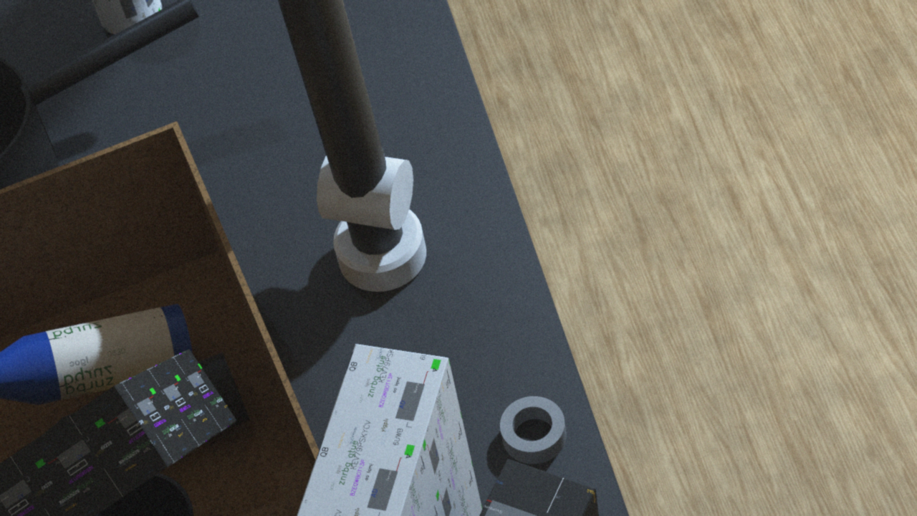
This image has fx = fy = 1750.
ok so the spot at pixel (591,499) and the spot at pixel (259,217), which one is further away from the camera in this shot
The spot at pixel (259,217).
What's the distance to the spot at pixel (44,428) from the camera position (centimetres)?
Approx. 146cm.
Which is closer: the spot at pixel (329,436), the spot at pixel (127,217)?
The spot at pixel (329,436).
